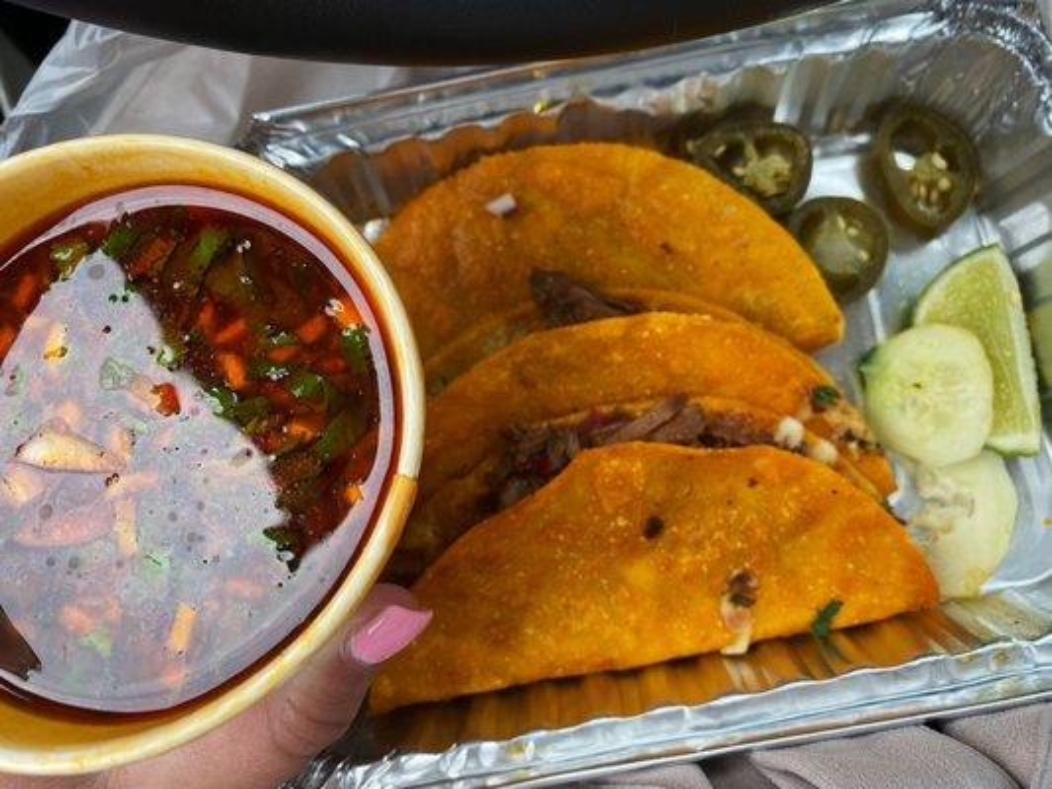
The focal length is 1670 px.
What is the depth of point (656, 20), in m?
0.285
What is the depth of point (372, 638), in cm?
32.4
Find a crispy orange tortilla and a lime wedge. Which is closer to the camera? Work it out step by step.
Crispy orange tortilla: at (652, 582), depth ≈ 38.0 cm
Lime wedge: at (999, 336), depth ≈ 42.8 cm
Compare the depths: 38.0 < 42.8
Closer: crispy orange tortilla
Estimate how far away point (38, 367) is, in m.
0.305
